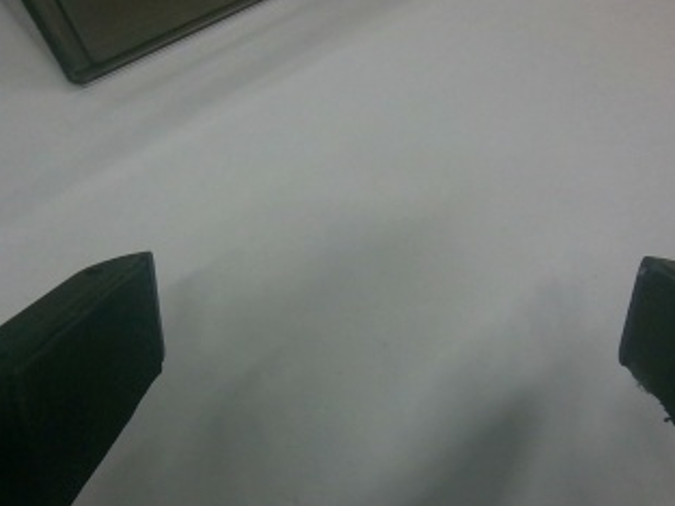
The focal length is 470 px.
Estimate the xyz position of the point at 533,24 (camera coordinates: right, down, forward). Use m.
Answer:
(0.080, -0.093, 0.188)

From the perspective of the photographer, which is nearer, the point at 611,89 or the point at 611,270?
the point at 611,270

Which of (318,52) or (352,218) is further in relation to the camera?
(318,52)

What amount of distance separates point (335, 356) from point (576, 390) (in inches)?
2.48

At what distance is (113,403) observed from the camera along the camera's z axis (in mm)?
73

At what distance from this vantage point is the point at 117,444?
0.365 feet

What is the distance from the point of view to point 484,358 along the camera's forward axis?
0.402 feet

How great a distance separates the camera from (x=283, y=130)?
0.159 m

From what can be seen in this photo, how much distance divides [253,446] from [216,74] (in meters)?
0.129

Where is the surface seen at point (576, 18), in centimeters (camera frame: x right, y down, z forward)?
(9.9, -9.7, 19.1)

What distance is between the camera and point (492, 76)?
173 mm

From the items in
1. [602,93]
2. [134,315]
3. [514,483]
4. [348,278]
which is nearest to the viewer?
[134,315]

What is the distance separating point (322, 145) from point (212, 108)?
0.137ft

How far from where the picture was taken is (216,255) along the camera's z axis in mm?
136

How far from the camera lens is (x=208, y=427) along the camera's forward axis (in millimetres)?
114

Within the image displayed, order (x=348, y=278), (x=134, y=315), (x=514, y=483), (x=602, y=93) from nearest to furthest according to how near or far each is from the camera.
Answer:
(x=134, y=315) < (x=514, y=483) < (x=348, y=278) < (x=602, y=93)

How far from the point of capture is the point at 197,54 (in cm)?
17.6

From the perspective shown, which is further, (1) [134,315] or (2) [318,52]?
(2) [318,52]

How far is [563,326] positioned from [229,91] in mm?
134

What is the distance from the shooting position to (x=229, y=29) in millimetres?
184

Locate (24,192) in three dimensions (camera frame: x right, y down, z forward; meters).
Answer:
(-0.097, -0.019, 0.146)

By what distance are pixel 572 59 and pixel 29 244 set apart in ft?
0.654

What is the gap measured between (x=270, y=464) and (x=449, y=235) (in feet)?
0.262
